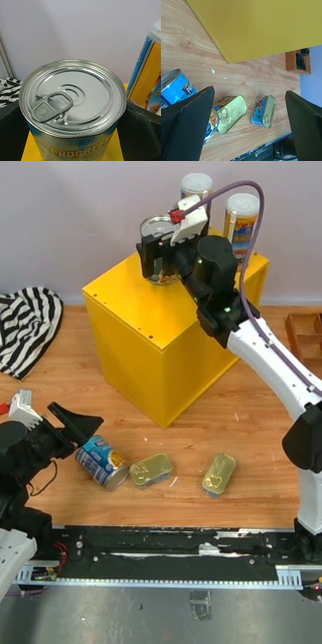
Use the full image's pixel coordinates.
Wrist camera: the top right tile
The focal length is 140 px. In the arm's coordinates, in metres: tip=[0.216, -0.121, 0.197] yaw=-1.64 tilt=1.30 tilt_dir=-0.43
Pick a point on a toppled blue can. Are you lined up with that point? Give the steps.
Toppled blue can: pixel (164, 93)
Going straight down, the gripper lands at: (169, 98)
Gap right in the picture ≈ -0.041 m
Gap up in the picture ≈ 0.001 m
Picture right, in the arm's axes = (cos(yaw), sin(yaw)) = (cos(-1.64), sin(-1.64)) = (-0.069, -0.998)
Picture up, in the arm's axes = (-sin(yaw), cos(yaw)) = (0.998, -0.069)
Move = gap right · picture right + gap up · picture up = -0.041 · (-0.069, -0.998) + 0.001 · (0.998, -0.069) = (0.004, 0.041) m
Target = tip + move = (0.216, -0.121) + (0.004, 0.041) = (0.220, -0.080) m
Length of the move = √(0.004² + 0.041²) = 0.041 m
Lined up (within 0.02 m)? 0.041 ≥ 0.02, so no
